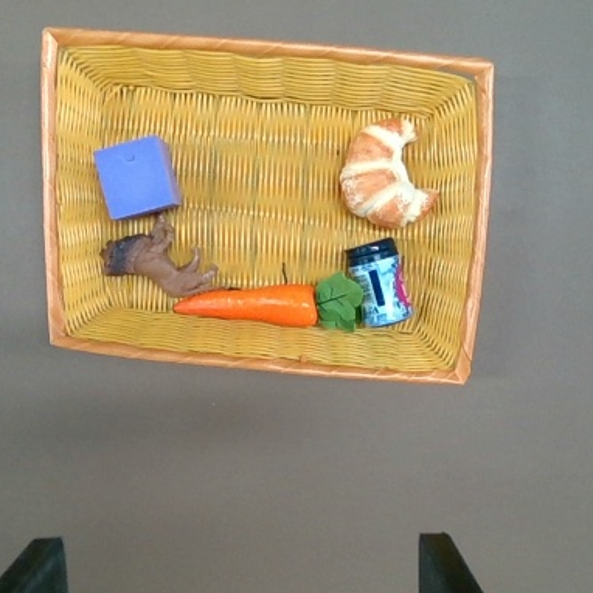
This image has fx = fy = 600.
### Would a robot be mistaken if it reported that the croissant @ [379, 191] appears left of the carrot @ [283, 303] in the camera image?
Yes

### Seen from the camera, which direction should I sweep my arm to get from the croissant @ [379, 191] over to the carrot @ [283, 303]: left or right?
Left

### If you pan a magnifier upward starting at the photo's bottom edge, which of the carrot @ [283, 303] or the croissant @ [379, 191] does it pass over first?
The carrot

